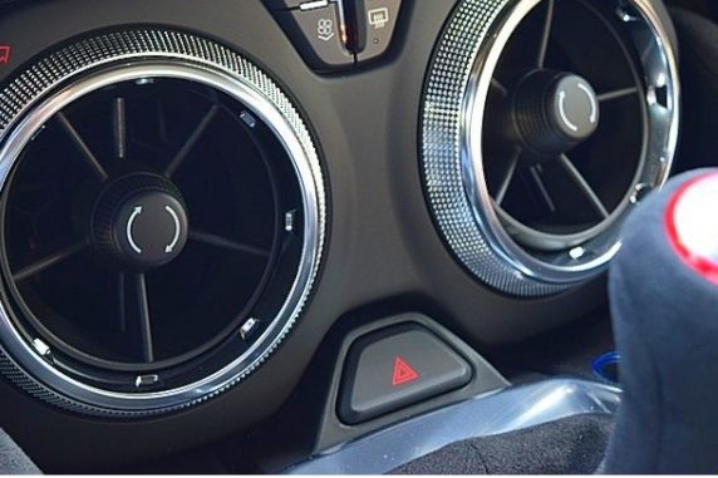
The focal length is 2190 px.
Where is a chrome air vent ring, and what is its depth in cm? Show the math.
Pixel: (133, 225)
Endpoints: (1, 371), (265, 74)
Size in pixels = sqrt((265 - 1)^2 + (371 - 74)^2) = 397 px
Real size: about 11.5 cm
Depth = focal length * real size / size in pixels = 2190 * 11.5 / 397 = 63.4 cm
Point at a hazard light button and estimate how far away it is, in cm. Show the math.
Pixel: (397, 373)
Endpoints: (340, 392), (457, 353)
Size in pixels = sqrt((457 - 340)^2 + (392 - 353)^2) = 123 px
Real size: about 3.8 cm
Depth = focal length * real size / size in pixels = 2190 * 3.8 / 123 = 67.7 cm
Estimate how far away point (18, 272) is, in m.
0.61
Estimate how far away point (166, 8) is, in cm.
62.7
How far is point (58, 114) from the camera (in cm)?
61.1
